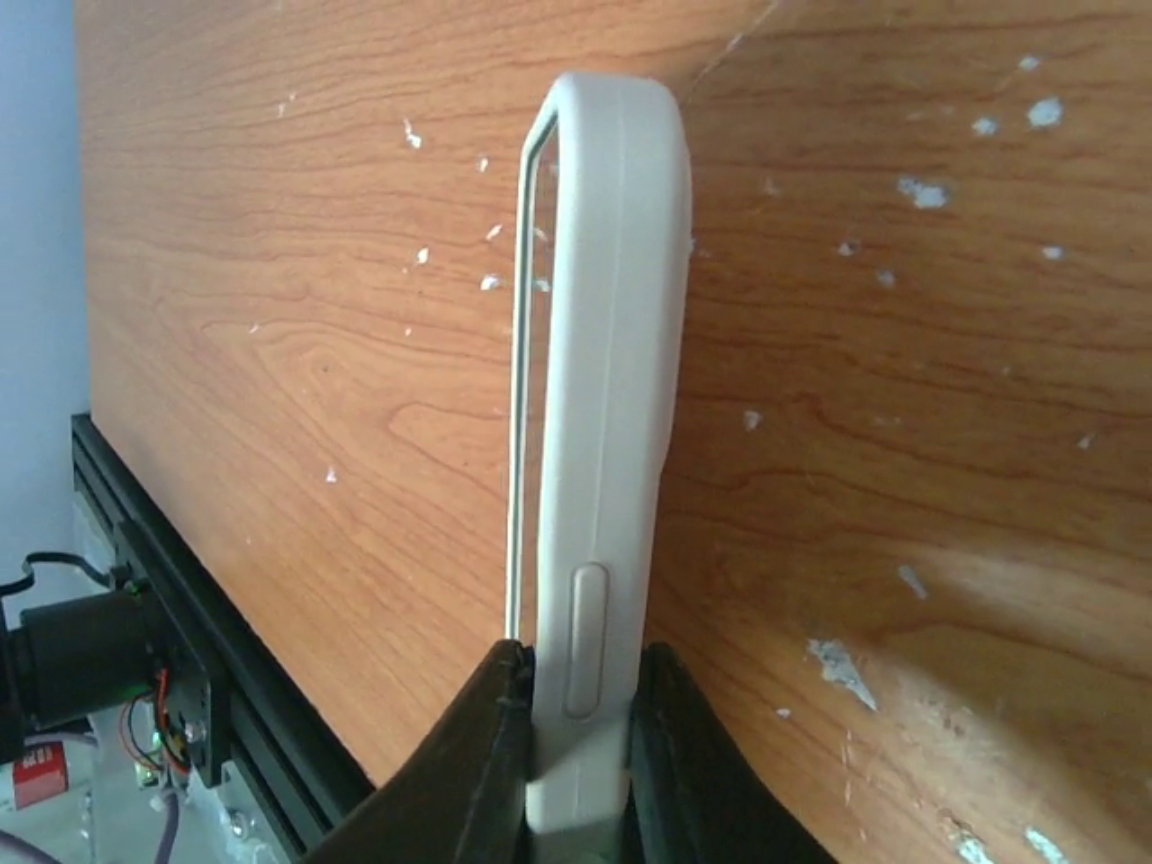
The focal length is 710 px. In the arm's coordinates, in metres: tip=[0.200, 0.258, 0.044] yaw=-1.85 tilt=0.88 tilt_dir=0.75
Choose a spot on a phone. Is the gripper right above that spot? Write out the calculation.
Phone: at (605, 175)
Spot straight below the gripper: (744, 604)
Gap right in the picture ~ 0.022 m, after correcting for the viewing angle (in raw pixels, the point is left of the landing spot)
Gap up in the picture ~ 0.057 m
Picture right, in the arm's axes = (cos(yaw), sin(yaw)) = (cos(-1.85), sin(-1.85)) = (-0.276, -0.961)
Picture up, in the arm's axes = (-sin(yaw), cos(yaw)) = (0.961, -0.276)
Move = gap right * picture right + gap up * picture up = 0.022 * (-0.276, -0.961) + 0.057 * (0.961, -0.276) = (0.049, -0.037) m
Goal = tip + move = (0.200, 0.258) + (0.049, -0.037) = (0.249, 0.221) m
Length of the move = sqrt(0.049**2 + (-0.037)**2) = 0.061 m
Lined up (within 0.02 m)? 0.061 >= 0.02, so no
